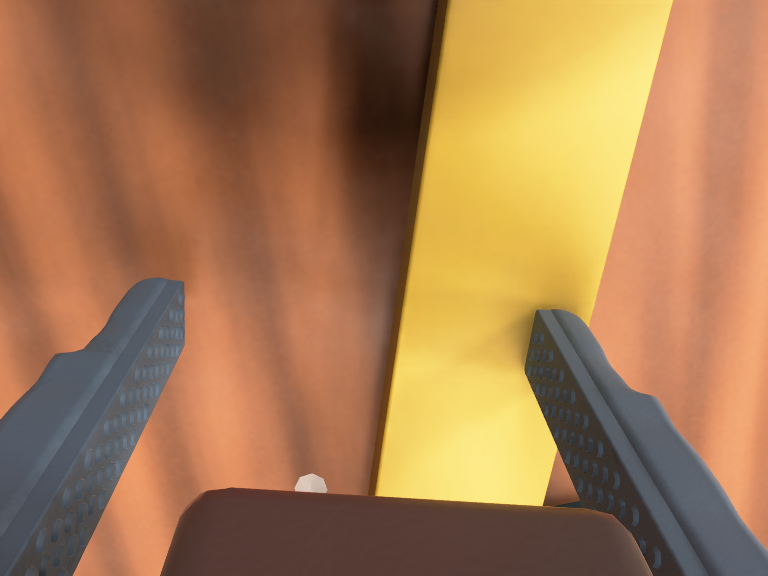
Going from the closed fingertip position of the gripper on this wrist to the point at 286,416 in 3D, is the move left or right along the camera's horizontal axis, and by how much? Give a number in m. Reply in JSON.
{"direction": "left", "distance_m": 0.021}

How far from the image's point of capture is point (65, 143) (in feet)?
0.549

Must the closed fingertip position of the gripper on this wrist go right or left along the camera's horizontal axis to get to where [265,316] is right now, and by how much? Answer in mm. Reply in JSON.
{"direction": "left", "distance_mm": 25}

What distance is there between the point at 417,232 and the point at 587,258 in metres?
0.039

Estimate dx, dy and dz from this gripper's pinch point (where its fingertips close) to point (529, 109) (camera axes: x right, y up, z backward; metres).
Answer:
(0.036, 0.046, 0.018)

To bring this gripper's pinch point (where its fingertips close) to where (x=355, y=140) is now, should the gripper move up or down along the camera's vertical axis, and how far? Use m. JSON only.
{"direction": "up", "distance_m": 0.044}

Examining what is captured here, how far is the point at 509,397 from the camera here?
0.177 m

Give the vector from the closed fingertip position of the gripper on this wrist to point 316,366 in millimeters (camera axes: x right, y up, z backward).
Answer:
(-12, -12, -24)

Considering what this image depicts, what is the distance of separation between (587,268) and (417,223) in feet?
0.134

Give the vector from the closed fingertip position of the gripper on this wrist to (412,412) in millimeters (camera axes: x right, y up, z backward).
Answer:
(13, -22, -9)

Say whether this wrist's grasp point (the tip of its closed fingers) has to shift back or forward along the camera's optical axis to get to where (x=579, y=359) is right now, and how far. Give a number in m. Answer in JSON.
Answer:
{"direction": "back", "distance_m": 0.023}

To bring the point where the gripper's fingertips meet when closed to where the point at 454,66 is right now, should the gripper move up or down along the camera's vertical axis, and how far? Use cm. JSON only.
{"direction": "up", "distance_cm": 5.4}

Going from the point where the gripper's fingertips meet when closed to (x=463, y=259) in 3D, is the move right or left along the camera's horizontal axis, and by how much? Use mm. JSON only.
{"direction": "right", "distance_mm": 24}

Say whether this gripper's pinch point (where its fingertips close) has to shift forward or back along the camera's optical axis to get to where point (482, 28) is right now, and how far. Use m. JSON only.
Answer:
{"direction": "back", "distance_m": 0.025}

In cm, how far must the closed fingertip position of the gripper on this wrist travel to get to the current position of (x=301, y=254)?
2.6

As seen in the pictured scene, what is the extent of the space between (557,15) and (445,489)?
0.384 ft

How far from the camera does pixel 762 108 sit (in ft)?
0.557

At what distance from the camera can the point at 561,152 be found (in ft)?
0.505

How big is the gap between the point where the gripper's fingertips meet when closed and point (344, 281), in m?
0.019

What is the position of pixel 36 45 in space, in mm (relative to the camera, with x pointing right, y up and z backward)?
(-77, 54, -159)
